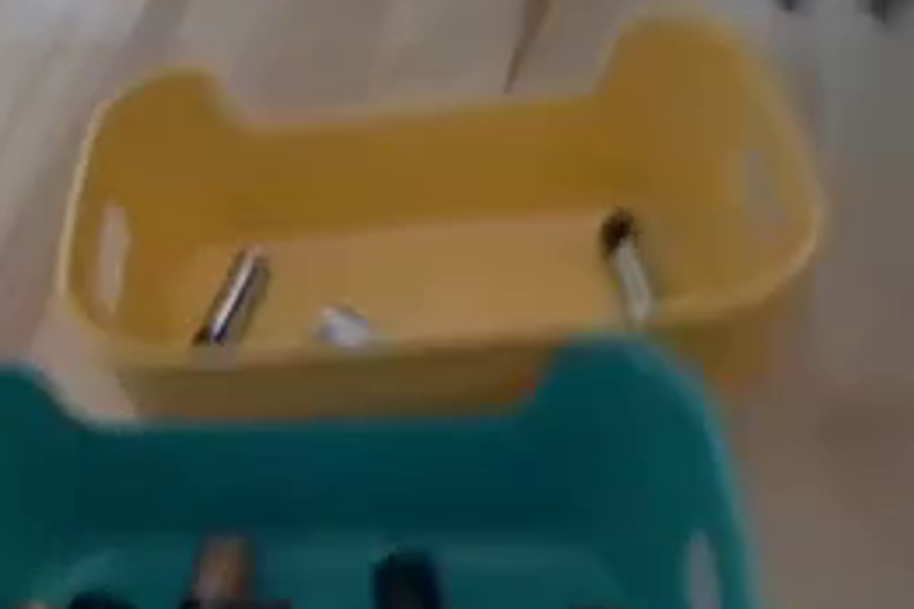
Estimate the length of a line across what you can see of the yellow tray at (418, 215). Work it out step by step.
Physical size ≈ 15.9 cm
Edge pixels: (61, 260), (818, 189)
Size in pixels = √((818 − 61)² + (260 − 189)²) = 760 px
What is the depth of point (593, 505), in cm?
23.6
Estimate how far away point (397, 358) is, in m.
0.218
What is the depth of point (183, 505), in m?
0.247
